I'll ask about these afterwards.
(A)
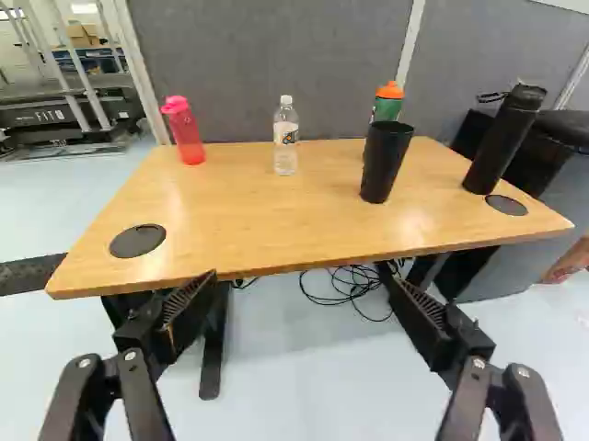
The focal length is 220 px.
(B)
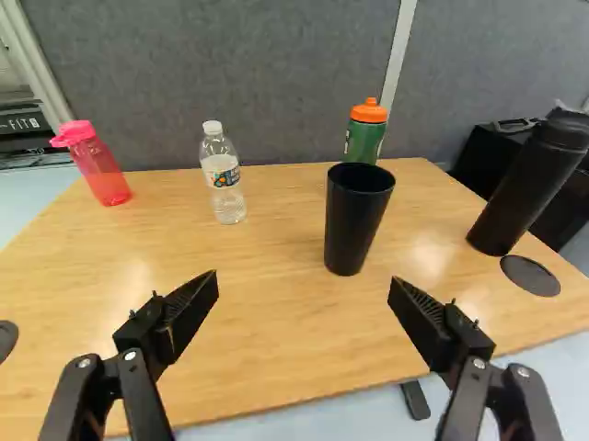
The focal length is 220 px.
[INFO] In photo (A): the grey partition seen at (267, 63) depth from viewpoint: 69cm
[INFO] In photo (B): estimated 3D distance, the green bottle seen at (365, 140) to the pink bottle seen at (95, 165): 54cm
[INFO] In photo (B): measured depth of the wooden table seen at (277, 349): 28cm
